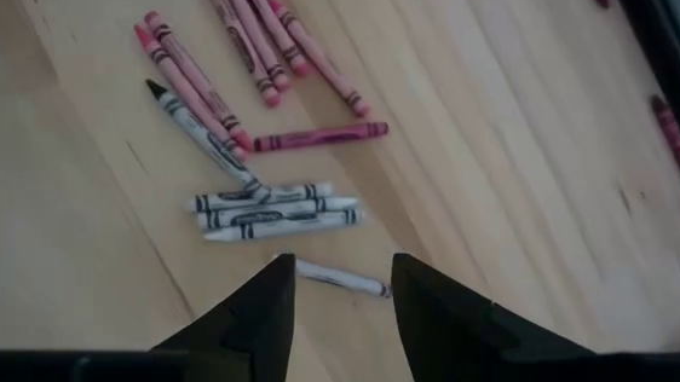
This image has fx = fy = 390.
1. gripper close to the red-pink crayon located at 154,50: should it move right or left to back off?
right
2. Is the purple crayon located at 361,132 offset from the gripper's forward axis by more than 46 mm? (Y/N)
N
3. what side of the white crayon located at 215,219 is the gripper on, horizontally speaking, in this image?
right
